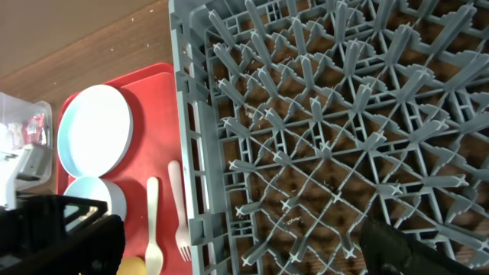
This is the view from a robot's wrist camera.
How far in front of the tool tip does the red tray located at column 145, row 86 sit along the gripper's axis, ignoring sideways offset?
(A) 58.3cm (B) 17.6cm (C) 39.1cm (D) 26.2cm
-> (C) 39.1cm
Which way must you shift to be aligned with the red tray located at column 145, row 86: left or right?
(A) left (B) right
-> (A) left
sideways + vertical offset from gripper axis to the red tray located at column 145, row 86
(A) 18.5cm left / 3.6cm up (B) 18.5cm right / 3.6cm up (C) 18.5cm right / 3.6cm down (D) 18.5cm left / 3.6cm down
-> (D) 18.5cm left / 3.6cm down
